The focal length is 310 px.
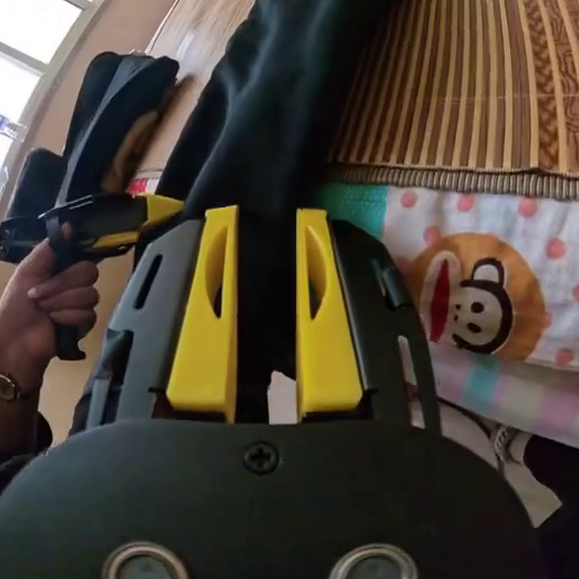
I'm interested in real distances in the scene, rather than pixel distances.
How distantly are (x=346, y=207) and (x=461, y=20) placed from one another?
132mm

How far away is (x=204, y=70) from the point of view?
0.35m

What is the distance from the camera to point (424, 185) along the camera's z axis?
5.04 inches

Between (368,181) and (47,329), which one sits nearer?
(368,181)

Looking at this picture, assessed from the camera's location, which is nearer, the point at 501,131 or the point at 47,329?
the point at 501,131

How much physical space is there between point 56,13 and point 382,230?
1.98 m

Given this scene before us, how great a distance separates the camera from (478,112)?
0.11 meters

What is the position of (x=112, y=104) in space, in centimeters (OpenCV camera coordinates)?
(-26.8, -26.9, 35.9)

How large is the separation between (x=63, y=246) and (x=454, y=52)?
29.0 cm

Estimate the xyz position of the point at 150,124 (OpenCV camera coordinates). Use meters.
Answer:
(-0.219, -0.252, 0.406)

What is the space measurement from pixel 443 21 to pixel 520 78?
2.62 inches

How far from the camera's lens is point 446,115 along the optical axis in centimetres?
12.3

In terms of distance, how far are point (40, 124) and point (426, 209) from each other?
163.2cm

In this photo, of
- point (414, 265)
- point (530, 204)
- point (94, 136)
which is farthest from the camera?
point (94, 136)

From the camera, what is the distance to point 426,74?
13.0 cm

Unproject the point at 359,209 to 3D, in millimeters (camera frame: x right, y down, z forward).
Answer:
(37, -40, 152)

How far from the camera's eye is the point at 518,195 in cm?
10.2

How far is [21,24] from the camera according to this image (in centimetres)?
77.4

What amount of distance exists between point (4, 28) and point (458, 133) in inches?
78.57

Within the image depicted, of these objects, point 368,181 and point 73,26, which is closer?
point 368,181

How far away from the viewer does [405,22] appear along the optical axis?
140 millimetres

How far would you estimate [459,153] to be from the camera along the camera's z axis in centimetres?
11.8

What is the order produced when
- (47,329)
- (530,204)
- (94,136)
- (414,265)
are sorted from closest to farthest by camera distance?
(530,204)
(414,265)
(47,329)
(94,136)
